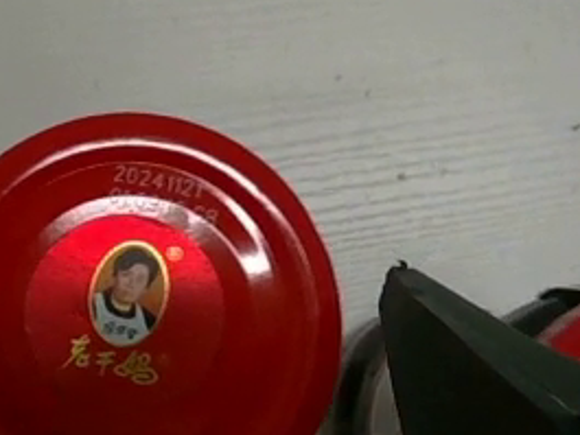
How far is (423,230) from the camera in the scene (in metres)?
0.278

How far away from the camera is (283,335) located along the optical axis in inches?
5.03

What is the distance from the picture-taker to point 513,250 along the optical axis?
0.927 feet

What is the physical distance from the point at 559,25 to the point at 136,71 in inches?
5.55

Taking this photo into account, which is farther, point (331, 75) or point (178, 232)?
point (331, 75)

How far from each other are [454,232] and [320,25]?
79 mm

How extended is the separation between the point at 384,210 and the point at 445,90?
0.045 m

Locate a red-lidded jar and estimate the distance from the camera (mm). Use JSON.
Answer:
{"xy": [128, 320], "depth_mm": 124}

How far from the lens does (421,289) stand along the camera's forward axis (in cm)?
13.7

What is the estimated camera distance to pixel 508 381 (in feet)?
0.326

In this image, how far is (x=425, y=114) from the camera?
0.930 feet

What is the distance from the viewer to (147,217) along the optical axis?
0.414ft

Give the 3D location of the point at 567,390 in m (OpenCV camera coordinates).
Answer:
(0.029, 0.018, 0.096)

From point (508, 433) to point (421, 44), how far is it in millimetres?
204

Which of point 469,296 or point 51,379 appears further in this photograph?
point 469,296

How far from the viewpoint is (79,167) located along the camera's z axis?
12.5 cm

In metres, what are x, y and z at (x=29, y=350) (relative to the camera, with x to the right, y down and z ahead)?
(-0.037, 0.019, 0.121)

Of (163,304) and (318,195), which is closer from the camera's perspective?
(163,304)
